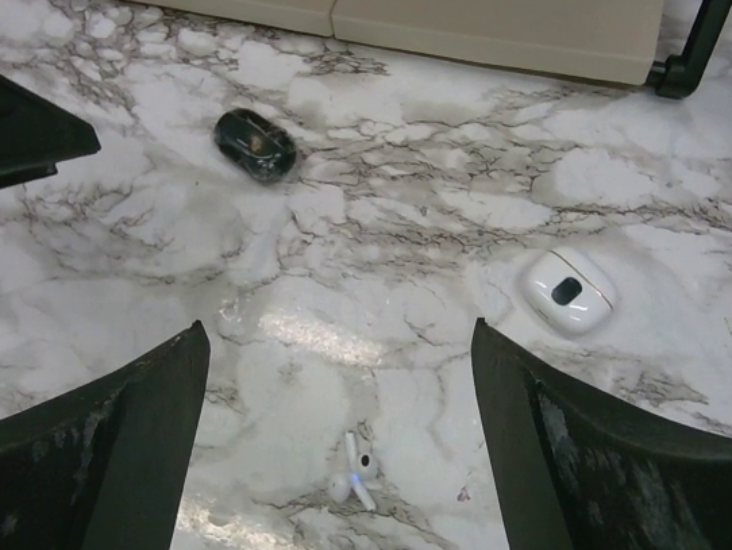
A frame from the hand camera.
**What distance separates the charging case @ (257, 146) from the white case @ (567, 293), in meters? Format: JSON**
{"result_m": 0.228}

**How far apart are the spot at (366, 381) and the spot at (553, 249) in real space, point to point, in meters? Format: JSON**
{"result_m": 0.150}

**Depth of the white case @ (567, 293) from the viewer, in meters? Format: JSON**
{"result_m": 0.317}

